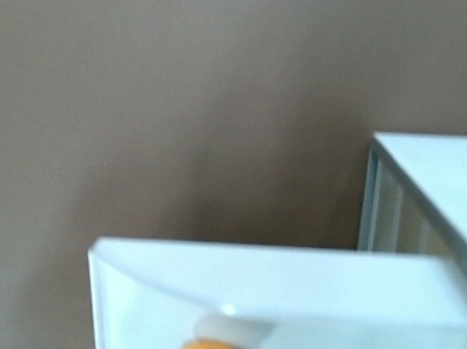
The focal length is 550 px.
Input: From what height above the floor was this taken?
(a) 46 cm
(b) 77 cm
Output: a
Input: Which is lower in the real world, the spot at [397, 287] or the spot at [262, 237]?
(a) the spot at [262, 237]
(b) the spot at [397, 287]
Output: a
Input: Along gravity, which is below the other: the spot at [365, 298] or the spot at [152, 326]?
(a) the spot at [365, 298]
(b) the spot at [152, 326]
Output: b
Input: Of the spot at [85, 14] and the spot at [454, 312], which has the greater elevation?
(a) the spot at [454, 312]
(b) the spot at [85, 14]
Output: a
